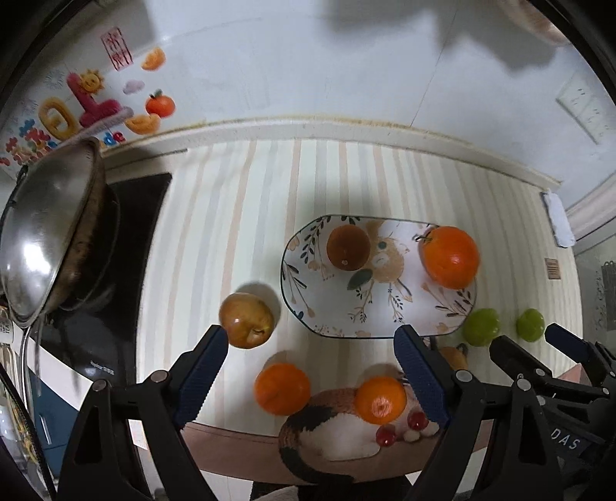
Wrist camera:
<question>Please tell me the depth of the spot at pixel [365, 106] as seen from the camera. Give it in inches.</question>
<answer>I'd say 12.7 in.</answer>
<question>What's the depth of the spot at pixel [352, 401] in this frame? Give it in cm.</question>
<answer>I'd estimate 26.3 cm.</answer>
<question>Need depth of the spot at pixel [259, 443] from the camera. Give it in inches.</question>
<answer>Maybe 9.5 in.</answer>
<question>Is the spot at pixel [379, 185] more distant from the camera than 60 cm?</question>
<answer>No</answer>
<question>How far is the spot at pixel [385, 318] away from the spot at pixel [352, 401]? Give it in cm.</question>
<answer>The distance is about 11.7 cm.</answer>
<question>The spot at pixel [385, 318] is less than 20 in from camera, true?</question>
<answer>Yes</answer>
